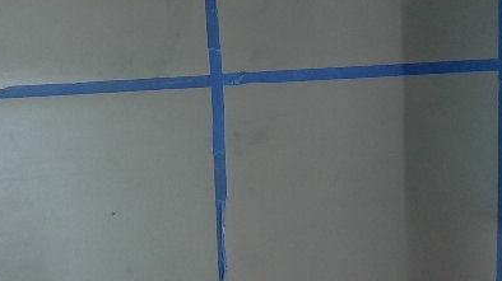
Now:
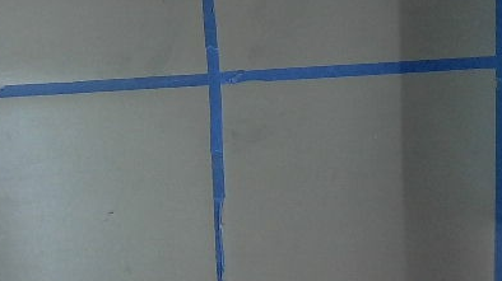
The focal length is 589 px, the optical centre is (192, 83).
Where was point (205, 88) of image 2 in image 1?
[208, 89]
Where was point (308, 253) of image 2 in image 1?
[310, 255]
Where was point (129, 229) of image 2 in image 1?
[131, 230]
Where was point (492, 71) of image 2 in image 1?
[494, 74]
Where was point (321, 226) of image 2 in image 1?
[323, 228]
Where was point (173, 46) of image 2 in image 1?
[176, 47]
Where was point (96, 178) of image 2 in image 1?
[98, 179]
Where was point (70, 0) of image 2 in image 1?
[73, 1]
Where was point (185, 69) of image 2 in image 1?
[187, 70]
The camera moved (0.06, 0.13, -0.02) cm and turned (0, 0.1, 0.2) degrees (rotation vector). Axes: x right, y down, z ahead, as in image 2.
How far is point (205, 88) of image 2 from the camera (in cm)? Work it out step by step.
Match in image 1: (208, 89)
Lens distortion: small
With the camera's turn undone = (208, 89) rotated by (0, -0.1, -0.2) degrees = (207, 89)
Disparity in x = 207 − 205 = 2 px, too small to triangulate
Depth by eye ≈ 49.4 cm
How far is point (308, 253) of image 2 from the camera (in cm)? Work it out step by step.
Match in image 1: (310, 255)
Lens distortion: small
With the camera's turn undone = (310, 255) rotated by (0, -0.1, -0.2) degrees = (310, 255)
Disparity in x = 310 − 308 = 2 px, too small to triangulate
Depth by eye ≈ 50.9 cm
